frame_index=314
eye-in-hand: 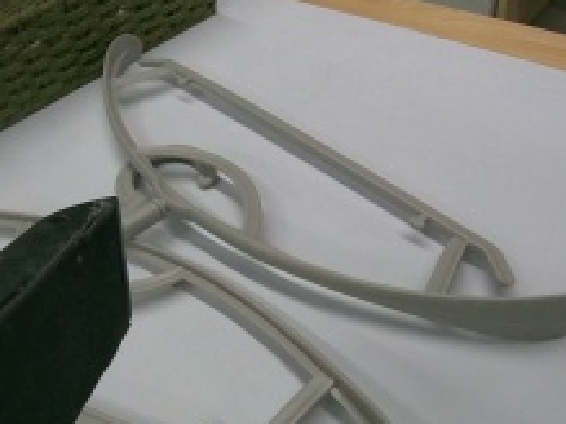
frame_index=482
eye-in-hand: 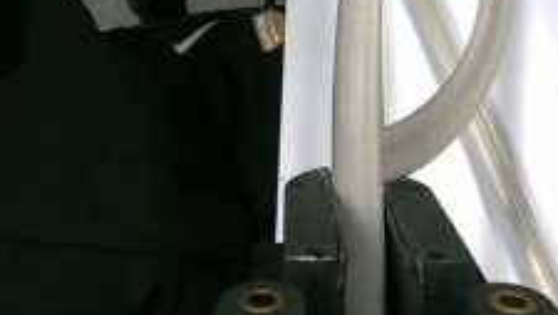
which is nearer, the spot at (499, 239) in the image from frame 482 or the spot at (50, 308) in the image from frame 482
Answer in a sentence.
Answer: I'd say the spot at (499, 239) in the image from frame 482.
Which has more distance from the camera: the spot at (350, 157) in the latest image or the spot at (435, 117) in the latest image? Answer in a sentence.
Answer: My answer is the spot at (435, 117) in the latest image.
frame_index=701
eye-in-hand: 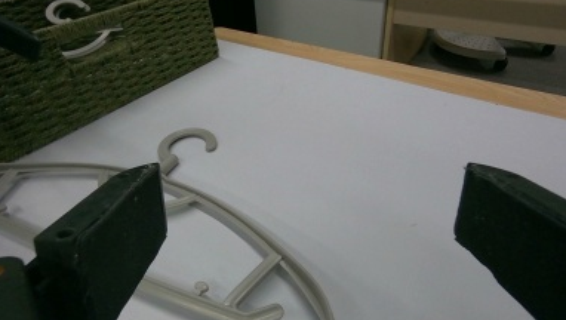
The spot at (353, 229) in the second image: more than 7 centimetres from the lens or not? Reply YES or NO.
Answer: YES
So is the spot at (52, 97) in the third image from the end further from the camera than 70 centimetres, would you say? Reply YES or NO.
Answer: NO
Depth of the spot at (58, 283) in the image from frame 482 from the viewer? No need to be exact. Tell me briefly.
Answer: Close to 28 centimetres.
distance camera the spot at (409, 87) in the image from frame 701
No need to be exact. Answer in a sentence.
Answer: It's about 42 centimetres away.
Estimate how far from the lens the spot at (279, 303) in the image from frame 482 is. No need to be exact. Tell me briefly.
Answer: Approximately 7 centimetres.
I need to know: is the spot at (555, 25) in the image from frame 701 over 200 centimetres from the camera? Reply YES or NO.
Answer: NO
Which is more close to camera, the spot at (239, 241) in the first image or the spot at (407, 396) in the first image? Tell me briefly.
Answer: The spot at (407, 396) in the first image, I think.
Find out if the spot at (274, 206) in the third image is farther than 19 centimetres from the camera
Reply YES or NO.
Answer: YES
